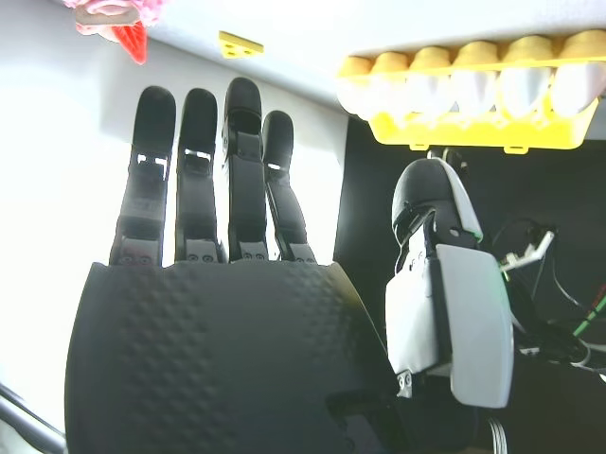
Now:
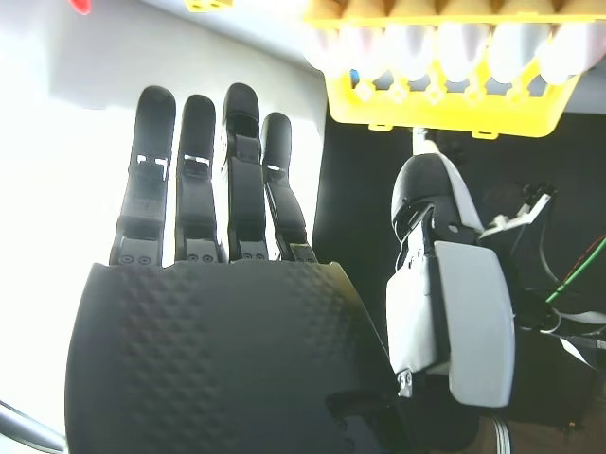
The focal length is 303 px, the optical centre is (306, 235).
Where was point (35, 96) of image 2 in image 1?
[89, 132]
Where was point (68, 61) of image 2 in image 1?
[118, 102]
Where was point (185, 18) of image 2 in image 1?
[220, 63]
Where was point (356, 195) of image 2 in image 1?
[376, 222]
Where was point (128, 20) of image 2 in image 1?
[171, 66]
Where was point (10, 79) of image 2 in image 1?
[69, 118]
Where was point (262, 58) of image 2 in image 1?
[288, 96]
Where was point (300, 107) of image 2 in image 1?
[322, 139]
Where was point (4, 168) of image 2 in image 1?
[57, 195]
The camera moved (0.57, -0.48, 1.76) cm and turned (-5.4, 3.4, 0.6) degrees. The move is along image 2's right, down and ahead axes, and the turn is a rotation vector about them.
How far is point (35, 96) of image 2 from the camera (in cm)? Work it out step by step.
Same point in image 1: (89, 132)
Lens distortion: too large to triangulate
Depth by eye ≈ 30.9 cm
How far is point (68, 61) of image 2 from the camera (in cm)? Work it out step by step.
Same point in image 1: (118, 102)
Lens distortion: too large to triangulate
Depth by eye ≈ 32.2 cm
